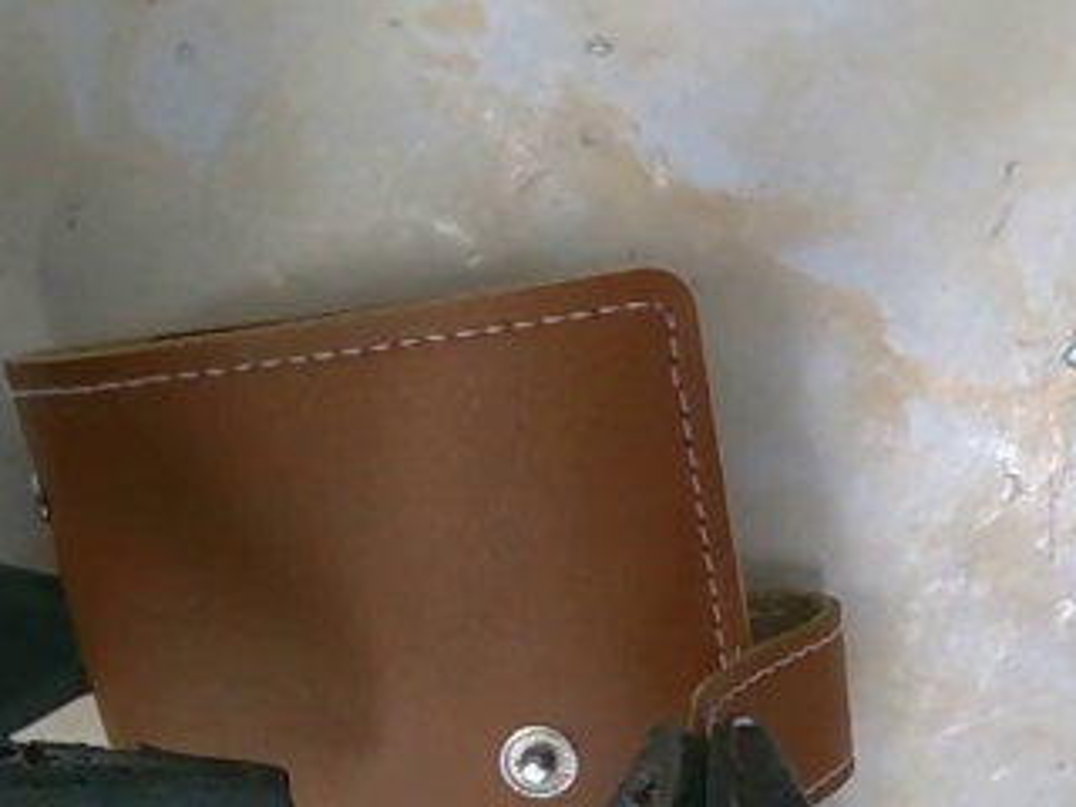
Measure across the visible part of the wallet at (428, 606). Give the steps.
Real size: about 7.9 cm
Endpoints: (104, 712), (727, 509)
Apparent size = sqrt((727 - 104)^2 + (712 - 509)^2) = 655 px
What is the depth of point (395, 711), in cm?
16.6
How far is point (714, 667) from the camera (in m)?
0.163
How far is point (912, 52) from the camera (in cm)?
16.4
